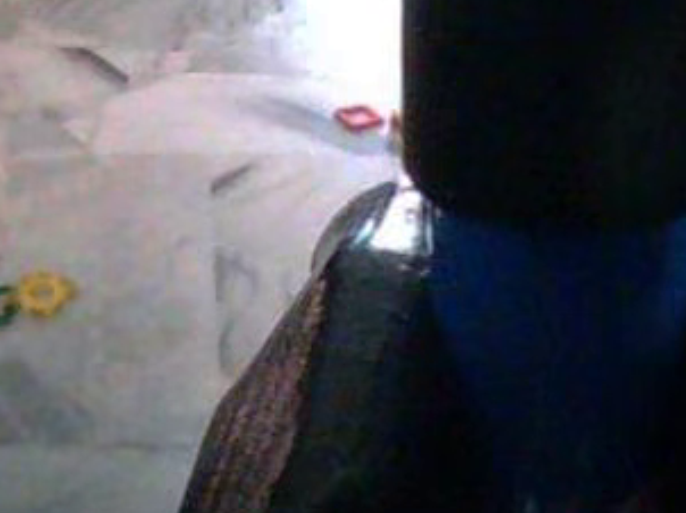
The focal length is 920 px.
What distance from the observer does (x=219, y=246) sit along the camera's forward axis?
140.4 centimetres

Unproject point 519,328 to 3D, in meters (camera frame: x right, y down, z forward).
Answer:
(0.012, 0.005, 0.062)

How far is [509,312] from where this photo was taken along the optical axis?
0.203 feet

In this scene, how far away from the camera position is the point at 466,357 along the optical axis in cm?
6.6

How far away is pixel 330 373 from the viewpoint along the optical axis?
0.06 m

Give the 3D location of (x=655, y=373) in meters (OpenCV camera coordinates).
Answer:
(0.023, 0.008, 0.066)

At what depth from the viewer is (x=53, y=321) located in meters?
1.27

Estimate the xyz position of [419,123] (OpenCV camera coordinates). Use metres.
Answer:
(0.005, -0.009, 0.063)

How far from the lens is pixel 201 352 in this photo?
4.029ft

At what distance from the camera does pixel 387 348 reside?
0.07 meters

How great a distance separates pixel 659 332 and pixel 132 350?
1205mm

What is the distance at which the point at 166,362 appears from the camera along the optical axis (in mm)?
1212

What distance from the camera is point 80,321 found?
50.00 inches
